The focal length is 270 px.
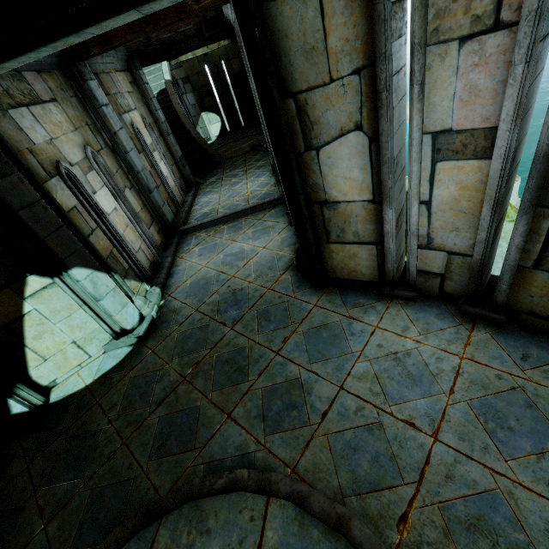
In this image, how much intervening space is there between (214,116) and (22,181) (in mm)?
15502

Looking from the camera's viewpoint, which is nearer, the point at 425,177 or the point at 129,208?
the point at 425,177

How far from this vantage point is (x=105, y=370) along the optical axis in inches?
170

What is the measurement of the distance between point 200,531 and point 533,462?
9.29 feet

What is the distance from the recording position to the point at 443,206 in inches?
108

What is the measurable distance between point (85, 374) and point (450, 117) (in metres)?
5.73

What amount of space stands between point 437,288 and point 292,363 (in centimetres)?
204

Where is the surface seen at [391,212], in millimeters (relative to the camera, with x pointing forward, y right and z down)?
(3074, 1311, -697)

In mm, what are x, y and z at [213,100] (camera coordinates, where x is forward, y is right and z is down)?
(15906, -3554, -10066)

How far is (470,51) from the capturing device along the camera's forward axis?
1.97 meters

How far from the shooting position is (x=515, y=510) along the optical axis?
200 centimetres

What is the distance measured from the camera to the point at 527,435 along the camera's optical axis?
2.30m

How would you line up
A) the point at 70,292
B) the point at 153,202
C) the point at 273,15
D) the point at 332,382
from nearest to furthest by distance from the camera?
the point at 273,15 < the point at 332,382 < the point at 70,292 < the point at 153,202

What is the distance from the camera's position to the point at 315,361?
339 cm

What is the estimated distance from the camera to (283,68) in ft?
8.52

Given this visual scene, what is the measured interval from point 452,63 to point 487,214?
1.30 metres

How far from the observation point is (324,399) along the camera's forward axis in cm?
301

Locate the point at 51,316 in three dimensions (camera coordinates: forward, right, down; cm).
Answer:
(399, -323, 62)

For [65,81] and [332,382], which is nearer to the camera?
[332,382]

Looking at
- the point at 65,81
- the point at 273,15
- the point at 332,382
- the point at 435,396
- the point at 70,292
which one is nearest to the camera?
the point at 273,15

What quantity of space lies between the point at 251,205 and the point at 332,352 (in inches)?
192

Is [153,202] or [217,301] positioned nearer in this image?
[217,301]

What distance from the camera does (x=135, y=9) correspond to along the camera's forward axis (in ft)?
7.82
